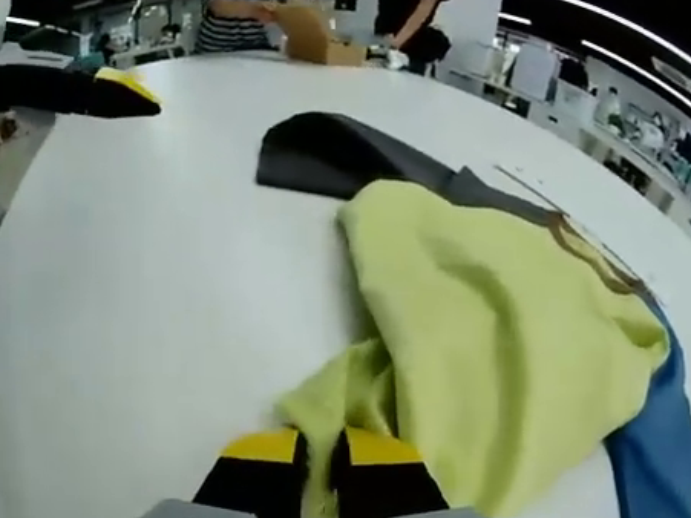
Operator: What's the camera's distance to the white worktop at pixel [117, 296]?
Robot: 151 millimetres
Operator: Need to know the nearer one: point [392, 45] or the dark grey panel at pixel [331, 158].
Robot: the dark grey panel at pixel [331, 158]
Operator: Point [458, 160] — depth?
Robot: 380 millimetres
